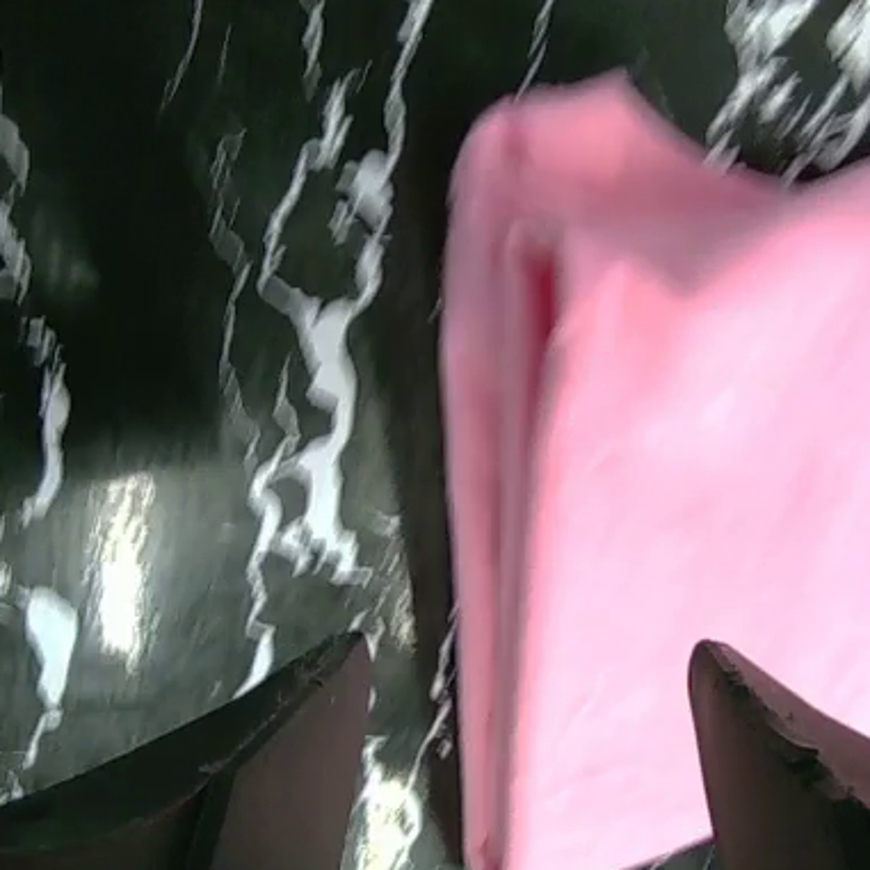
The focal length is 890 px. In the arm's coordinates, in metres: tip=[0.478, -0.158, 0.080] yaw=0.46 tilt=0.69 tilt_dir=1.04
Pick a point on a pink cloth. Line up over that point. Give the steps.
Pink cloth: at (772, 419)
Where the gripper would land: (354, 503)
Offset right in the image ≈ 0.093 m
Offset up in the image ≈ 0.012 m
Image right, in the arm's axes = (cos(yaw), sin(yaw)) = (cos(0.46), sin(0.46)) = (0.896, 0.444)
Image up, in the arm's axes = (-sin(yaw), cos(yaw)) = (-0.444, 0.896)
Move = offset right * image right + offset up * image up = 0.093 * (0.896, 0.444) + 0.012 * (-0.444, 0.896) = (0.078, 0.052) m
Goal = tip + move = (0.478, -0.158) + (0.078, 0.052) = (0.556, -0.106) m
Distance to move = sqrt(0.078^2 + 0.052^2) = 0.094 m
Already lined up (within 0.02 m)? 0.094 >= 0.02, so no
